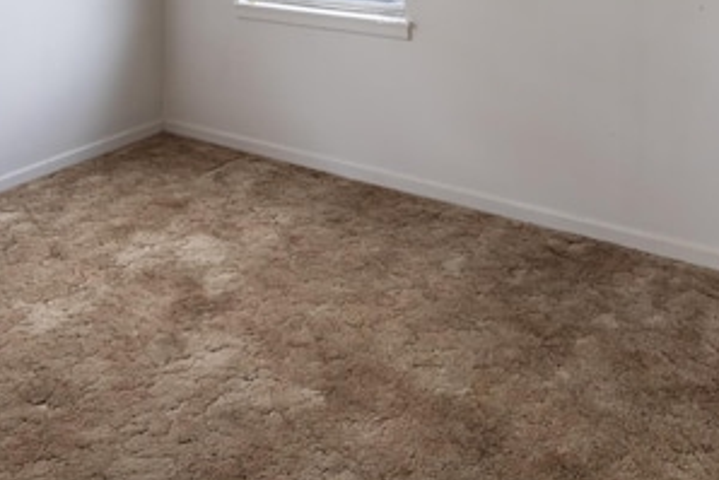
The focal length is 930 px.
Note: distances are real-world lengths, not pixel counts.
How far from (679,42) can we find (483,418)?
5.51 ft

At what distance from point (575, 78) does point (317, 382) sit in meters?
1.72

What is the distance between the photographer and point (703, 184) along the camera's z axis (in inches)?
136

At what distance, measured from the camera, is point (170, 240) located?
3689mm

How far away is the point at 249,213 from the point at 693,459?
2.16 metres

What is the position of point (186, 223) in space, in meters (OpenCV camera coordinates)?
(-0.72, -0.08, 3.86)

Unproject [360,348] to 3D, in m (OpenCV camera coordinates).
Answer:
(0.00, 0.32, 2.88)

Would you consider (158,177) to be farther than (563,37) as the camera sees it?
Yes

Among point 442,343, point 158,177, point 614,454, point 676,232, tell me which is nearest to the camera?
point 614,454

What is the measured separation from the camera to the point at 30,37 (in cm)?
415

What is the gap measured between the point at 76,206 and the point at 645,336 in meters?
2.41

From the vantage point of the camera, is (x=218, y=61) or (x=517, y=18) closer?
(x=517, y=18)

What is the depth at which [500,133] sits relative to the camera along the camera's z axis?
3913mm

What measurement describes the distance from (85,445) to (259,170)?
231 cm

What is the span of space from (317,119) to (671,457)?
101 inches

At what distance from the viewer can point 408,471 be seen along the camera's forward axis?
7.57 feet

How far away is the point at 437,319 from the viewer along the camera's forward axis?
3.08 metres

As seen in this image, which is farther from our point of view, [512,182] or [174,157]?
[174,157]

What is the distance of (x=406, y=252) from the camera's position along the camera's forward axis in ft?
11.8

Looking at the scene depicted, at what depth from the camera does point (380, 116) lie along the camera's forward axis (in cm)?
427

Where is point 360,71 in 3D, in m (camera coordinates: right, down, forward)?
(0.01, -0.79, 4.27)

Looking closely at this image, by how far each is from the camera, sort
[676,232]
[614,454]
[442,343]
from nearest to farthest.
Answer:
[614,454]
[442,343]
[676,232]

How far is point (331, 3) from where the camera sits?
14.3 feet
